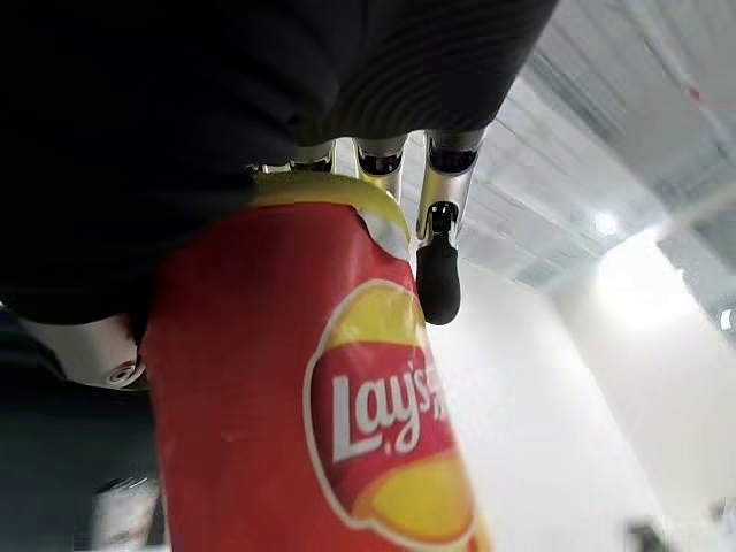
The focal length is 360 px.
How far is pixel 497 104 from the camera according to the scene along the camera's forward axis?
83 mm

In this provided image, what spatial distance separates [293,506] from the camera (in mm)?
65

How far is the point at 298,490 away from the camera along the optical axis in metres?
0.065

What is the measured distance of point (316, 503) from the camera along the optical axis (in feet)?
0.213

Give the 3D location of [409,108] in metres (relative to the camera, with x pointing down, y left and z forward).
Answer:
(-0.042, -0.014, 0.081)

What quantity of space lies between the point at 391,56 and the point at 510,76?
2.7 centimetres

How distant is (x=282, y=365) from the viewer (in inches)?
2.76

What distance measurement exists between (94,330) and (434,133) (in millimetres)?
95

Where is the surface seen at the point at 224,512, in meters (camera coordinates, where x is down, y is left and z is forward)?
(0.040, 0.023, 0.067)

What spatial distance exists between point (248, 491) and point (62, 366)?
0.167ft

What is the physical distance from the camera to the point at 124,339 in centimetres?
7.8

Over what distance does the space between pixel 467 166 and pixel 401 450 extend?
0.091m

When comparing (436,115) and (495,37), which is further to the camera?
(436,115)

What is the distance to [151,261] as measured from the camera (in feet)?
0.216

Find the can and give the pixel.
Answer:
(312, 427)

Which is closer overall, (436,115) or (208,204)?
(208,204)

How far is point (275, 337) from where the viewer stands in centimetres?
7.1
